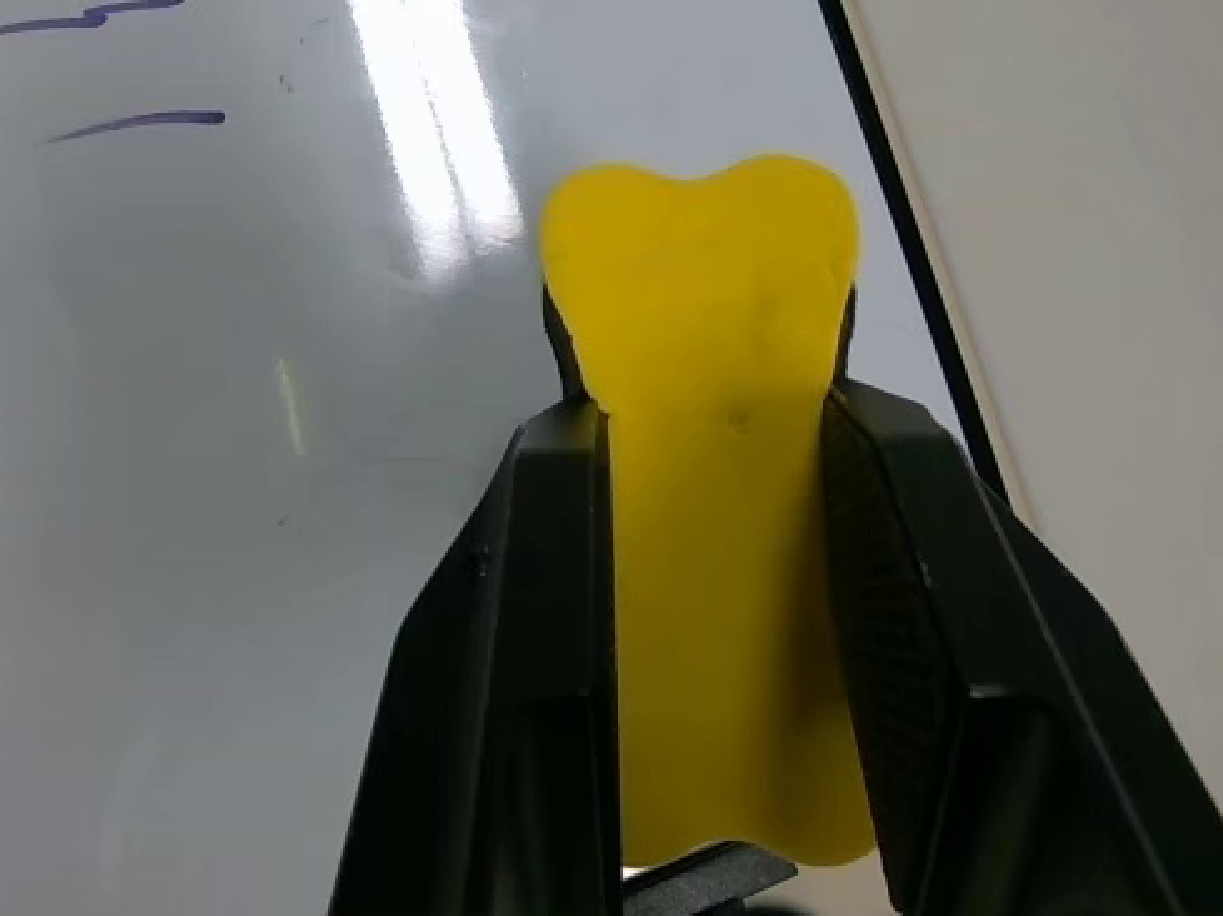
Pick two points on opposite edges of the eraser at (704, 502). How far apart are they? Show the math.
Physical size ≈ 6.4 cm
Endpoints: (698, 177), (712, 843)
Size in the image = sqrt((712 - 698)^2 + (843 - 177)^2) = 666 px
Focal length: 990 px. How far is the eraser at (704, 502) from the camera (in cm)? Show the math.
Depth = focal length * physical size / size in the image = 990 * 6.4 / 666 = 9.5 cm
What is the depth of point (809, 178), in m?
0.105
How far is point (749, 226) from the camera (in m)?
0.101
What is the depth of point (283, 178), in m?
0.176
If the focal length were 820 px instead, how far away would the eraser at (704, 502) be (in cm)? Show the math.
Depth = focal length * physical size / size in the image = 820 * 6.4 / 666 = 7.9 cm
